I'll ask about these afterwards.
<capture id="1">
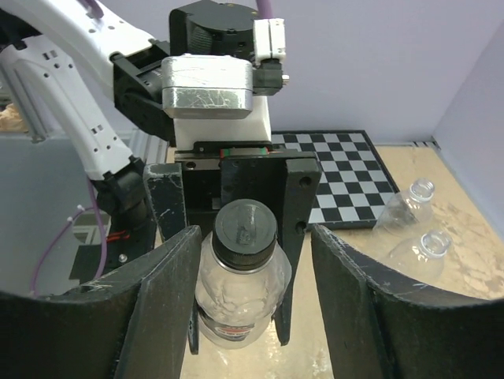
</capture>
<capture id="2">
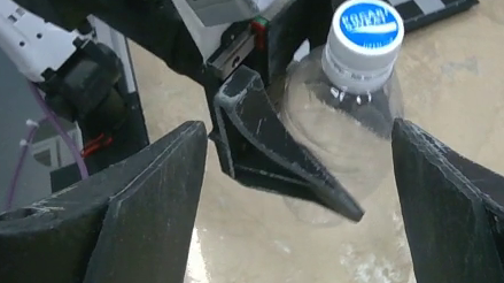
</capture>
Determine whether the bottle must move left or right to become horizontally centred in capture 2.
left

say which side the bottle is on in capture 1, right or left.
right

